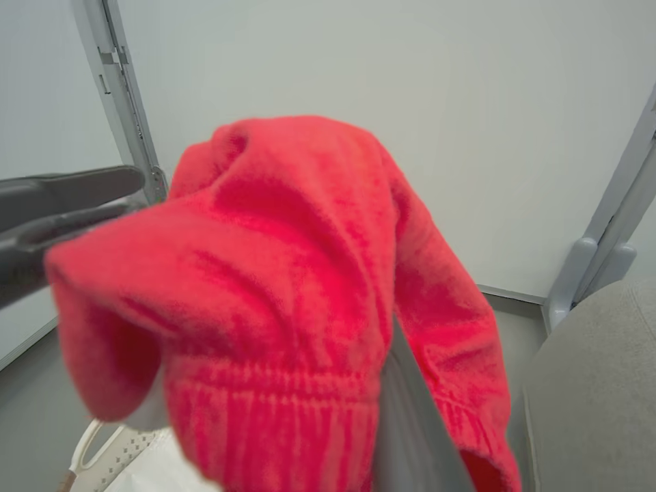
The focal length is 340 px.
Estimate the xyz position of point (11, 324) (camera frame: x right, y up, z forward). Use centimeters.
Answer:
(-54.3, -13.6, 56.9)

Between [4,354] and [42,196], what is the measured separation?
0.666m

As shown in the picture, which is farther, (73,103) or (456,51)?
(73,103)

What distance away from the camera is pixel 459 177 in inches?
24.35

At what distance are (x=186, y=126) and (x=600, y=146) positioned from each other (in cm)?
80.0

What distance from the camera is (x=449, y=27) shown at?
50.2 centimetres

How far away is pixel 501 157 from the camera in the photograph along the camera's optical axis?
57.7 cm

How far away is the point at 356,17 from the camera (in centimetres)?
53.4

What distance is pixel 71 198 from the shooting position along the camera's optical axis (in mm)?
127

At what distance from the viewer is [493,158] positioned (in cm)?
58.3

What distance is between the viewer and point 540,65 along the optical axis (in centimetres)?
49.0

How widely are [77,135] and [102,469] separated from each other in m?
0.549

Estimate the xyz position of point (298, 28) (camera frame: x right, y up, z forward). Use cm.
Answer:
(-4.9, 37.2, 56.8)

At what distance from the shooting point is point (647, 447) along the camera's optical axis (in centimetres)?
24.8

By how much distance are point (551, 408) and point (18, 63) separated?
88.6 cm

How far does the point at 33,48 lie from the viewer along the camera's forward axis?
0.512 m

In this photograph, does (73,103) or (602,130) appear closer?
(602,130)

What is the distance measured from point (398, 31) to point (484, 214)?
36.0 cm

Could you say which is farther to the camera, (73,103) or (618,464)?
(73,103)

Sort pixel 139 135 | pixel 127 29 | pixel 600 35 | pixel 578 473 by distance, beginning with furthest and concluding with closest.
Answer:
pixel 139 135, pixel 127 29, pixel 600 35, pixel 578 473

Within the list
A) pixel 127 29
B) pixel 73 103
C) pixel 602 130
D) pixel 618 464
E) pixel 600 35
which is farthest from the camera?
pixel 127 29

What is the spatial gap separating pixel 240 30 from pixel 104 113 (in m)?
0.311

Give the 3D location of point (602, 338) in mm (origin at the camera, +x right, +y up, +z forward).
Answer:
(292, -99, 344)
